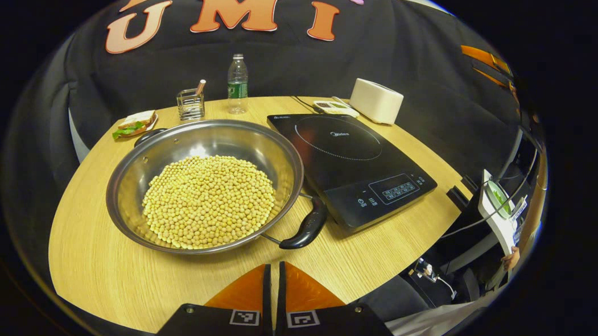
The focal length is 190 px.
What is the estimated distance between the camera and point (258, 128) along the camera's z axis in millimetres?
296

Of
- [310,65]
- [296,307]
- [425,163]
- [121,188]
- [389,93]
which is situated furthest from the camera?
[310,65]

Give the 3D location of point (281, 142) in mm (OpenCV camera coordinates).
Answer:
(-25, -44, 275)

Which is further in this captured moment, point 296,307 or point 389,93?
point 389,93

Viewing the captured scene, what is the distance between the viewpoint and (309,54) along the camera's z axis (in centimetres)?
72.5

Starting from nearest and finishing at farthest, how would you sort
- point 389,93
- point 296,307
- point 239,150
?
1. point 296,307
2. point 239,150
3. point 389,93

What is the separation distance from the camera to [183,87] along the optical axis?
2.021 feet

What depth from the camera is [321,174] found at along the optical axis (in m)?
0.275

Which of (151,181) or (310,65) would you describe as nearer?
(151,181)

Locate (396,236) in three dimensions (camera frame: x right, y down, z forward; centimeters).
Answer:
(16.6, 12.3, 25.1)

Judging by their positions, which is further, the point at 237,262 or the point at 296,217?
the point at 296,217

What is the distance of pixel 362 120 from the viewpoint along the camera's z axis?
648mm

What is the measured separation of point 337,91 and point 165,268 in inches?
42.73

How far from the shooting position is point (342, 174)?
0.283 m

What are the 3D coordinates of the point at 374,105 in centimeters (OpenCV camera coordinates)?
(29.7, -27.6, 62.8)

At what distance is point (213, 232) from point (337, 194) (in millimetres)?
176

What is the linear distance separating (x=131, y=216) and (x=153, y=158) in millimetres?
132

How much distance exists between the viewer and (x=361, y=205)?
0.779 ft

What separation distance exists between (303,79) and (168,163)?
0.792m

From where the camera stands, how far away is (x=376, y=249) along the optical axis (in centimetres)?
22.8

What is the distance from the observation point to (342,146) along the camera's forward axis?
1.166 ft

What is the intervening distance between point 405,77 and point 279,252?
1221 mm

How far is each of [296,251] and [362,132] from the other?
0.353 metres
